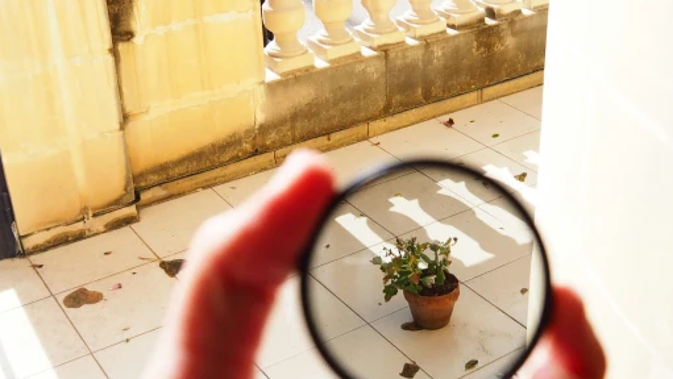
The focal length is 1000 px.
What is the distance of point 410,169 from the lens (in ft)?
4.55

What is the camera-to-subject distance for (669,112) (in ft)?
6.12

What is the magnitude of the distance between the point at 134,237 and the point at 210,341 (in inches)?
175

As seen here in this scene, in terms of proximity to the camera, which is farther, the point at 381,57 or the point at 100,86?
the point at 381,57

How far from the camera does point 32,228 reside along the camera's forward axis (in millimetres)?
5198

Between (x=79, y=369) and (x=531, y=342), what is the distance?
312 centimetres

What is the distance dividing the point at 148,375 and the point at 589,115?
4.70 ft

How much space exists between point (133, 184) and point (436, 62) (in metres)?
2.10

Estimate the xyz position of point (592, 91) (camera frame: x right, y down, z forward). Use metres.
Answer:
(0.57, -0.22, 2.19)

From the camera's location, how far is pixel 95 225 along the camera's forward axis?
5379mm

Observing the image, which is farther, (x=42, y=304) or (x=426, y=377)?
(x=42, y=304)

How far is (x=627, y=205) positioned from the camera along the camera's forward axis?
6.76 ft

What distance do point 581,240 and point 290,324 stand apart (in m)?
2.31

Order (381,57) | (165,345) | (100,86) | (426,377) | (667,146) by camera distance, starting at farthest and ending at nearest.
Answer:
(381,57), (100,86), (426,377), (667,146), (165,345)

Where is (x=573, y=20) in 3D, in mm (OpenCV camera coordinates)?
(544, -388, 2256)

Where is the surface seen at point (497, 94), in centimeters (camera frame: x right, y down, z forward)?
(110, -65, 678)

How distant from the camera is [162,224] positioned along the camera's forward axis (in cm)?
546

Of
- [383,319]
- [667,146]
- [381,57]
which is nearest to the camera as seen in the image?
[667,146]

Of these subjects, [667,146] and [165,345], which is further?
[667,146]

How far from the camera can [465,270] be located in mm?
4875

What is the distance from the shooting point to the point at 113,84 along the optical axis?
203 inches

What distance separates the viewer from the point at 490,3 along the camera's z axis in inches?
260

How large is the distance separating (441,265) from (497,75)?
2.64 metres
